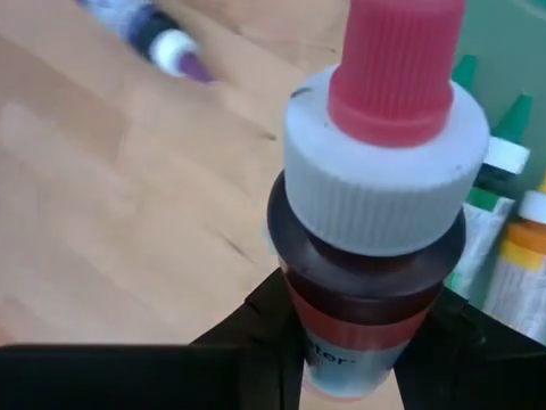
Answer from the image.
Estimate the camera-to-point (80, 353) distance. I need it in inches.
~1.5 inches
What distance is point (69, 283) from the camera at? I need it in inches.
~14.3 inches
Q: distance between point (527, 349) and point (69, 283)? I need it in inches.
~15.3 inches
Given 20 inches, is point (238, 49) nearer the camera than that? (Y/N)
Y
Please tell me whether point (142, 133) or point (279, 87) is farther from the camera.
point (142, 133)
